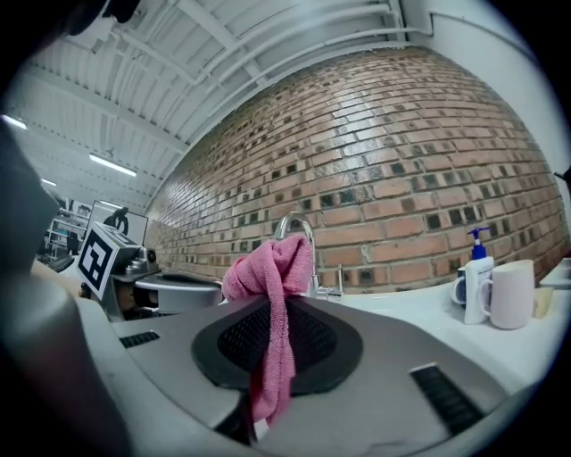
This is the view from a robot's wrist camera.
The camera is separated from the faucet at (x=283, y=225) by 10.4 in.
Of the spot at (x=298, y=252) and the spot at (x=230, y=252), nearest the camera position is the spot at (x=298, y=252).
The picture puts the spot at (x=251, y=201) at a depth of 24.3 in.
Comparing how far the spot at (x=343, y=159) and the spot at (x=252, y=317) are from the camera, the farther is the spot at (x=343, y=159).
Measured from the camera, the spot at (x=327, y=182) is 17.5 in away.
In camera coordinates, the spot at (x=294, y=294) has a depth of 3.8 in.
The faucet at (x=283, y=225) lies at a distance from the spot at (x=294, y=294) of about 6.9 in.
